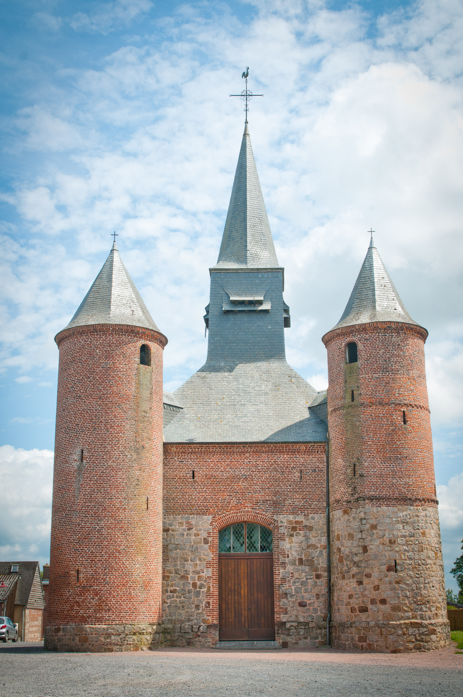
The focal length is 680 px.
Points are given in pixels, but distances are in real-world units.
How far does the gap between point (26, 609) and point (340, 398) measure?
29170mm

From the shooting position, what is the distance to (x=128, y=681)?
1300 cm

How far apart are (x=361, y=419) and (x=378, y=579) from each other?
16.2ft

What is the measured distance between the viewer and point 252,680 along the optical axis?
1331 cm

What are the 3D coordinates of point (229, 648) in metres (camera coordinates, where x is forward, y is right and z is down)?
(21.27, -0.05, 9.36)

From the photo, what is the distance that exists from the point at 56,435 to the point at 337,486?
30.9 ft

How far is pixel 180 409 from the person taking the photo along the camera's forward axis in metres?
25.4

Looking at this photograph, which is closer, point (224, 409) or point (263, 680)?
point (263, 680)

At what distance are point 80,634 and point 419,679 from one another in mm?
10242

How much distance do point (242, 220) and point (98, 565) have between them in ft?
58.8

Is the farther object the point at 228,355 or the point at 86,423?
the point at 228,355

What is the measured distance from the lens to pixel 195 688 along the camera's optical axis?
12.2 meters

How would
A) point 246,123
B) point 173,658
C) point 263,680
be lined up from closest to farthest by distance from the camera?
point 263,680 < point 173,658 < point 246,123

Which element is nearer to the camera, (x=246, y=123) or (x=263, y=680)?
(x=263, y=680)

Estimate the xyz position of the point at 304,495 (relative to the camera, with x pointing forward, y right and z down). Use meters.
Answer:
(22.98, 2.45, 4.95)

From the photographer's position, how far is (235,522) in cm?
2272

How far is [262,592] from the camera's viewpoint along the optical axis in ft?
72.9

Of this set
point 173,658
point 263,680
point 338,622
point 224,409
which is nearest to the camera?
point 263,680

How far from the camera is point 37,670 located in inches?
589

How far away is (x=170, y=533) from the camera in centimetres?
2259

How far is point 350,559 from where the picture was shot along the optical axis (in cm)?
2108

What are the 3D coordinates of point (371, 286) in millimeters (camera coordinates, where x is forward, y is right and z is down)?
(24344, 5009, -2196)

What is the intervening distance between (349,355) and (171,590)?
384 inches
